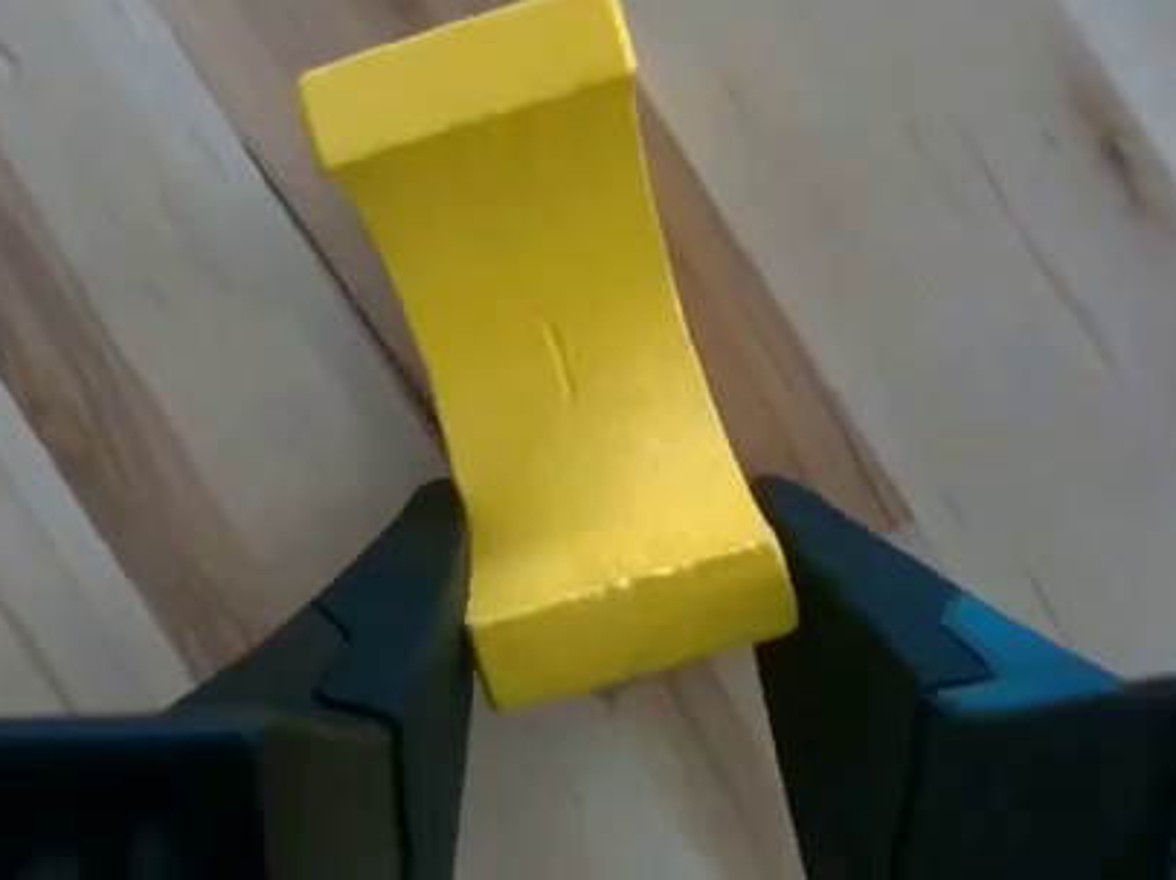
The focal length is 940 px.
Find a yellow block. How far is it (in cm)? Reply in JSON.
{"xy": [553, 329], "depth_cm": 9.5}
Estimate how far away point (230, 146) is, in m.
0.113
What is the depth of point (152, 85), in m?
0.114
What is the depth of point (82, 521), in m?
0.119
